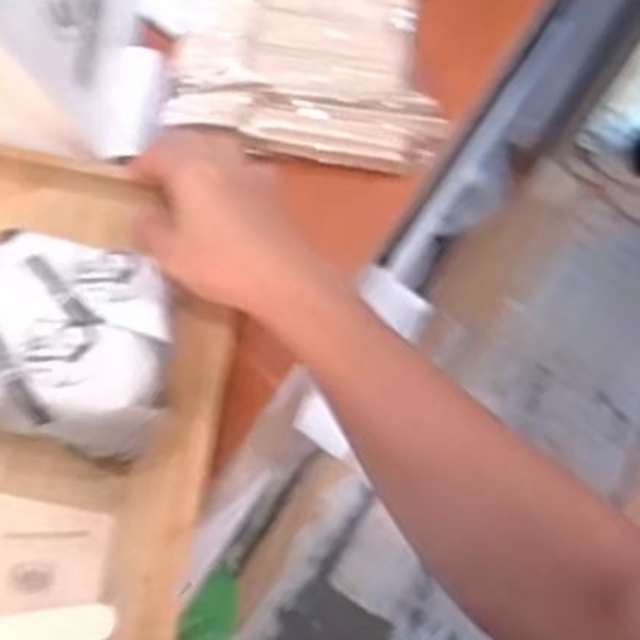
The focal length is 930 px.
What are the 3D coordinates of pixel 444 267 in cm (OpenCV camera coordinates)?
(19.4, -8.7, 150.6)

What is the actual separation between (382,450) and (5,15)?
0.296m

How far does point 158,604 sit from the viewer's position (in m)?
0.469

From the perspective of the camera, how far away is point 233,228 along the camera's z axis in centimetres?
44.3

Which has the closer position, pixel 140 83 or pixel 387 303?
pixel 140 83

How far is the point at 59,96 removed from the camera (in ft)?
1.690

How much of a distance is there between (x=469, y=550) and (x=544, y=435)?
1.121 m

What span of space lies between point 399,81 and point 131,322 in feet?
0.858

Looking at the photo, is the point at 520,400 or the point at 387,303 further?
the point at 520,400

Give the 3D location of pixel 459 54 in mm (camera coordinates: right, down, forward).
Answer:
(165, -316, 1098)

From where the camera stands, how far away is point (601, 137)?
1.604 metres

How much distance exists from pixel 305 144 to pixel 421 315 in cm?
41.8

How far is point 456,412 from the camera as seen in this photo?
0.436m

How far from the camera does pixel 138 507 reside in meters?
0.488

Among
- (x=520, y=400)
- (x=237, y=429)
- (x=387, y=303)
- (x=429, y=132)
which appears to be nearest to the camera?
(x=237, y=429)

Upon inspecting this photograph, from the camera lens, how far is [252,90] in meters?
0.579

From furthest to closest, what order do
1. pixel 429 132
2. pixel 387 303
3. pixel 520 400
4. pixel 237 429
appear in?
pixel 520 400, pixel 387 303, pixel 429 132, pixel 237 429

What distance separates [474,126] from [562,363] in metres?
0.486

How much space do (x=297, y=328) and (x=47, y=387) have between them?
0.124 m

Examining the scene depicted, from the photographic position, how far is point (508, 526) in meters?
0.418

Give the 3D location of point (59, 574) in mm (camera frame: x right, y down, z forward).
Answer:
(-111, 107, 401)

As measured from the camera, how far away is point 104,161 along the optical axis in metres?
0.539
